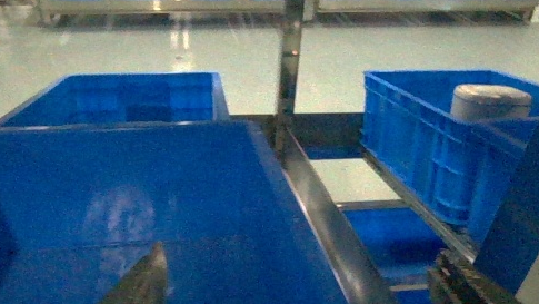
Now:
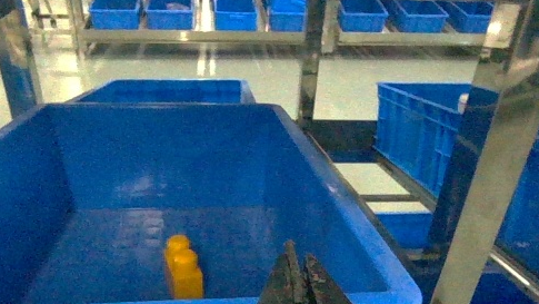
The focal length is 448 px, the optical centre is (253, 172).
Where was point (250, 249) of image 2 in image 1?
[225, 301]
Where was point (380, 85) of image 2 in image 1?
[367, 74]
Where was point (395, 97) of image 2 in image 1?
[384, 91]
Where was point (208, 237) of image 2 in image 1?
[175, 284]
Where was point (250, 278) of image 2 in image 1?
out of view
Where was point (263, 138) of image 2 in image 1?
[238, 161]
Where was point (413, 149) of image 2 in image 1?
[406, 152]
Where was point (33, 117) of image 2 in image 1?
out of view
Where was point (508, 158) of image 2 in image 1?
out of view
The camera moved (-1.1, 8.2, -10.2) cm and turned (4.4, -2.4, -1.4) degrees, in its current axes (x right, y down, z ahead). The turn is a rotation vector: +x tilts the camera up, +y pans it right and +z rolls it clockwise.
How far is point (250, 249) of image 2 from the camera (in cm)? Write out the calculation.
Same point in image 1: (225, 301)
Lens distortion: small
Corrected for the turn = (225, 301) rotated by (-4.4, 2.4, 1.4) degrees = (240, 338)
Shift in y = 338 − 249 = 89 px
Pixels from centre = 338 − 172 = 166 px
Depth = (focal length × move down − pixels from centre × move ahead) ÷ shift = (448 × 8.2 − 166 × (-10.2)) ÷ 89 = (3673.6 − (-1693.2)) ÷ 89 = 5366.8 ÷ 89 = 60.3 cm
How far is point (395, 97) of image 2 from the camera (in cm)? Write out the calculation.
Same point in image 1: (384, 91)
Lens distortion: small
Corrected for the turn = (384, 91) rotated by (-4.4, 2.4, 1.4) degrees = (405, 129)
Shift in y = 129 − 97 = 32 px
Pixels from centre = 129 − 172 = -43 px
Depth = (focal length × move down − pixels from centre × move ahead) ÷ shift = (448 × 8.2 − (-43) × (-10.2)) ÷ 32 = (3673.6 − 438.6) ÷ 32 = 3235 ÷ 32 = 101.1 cm
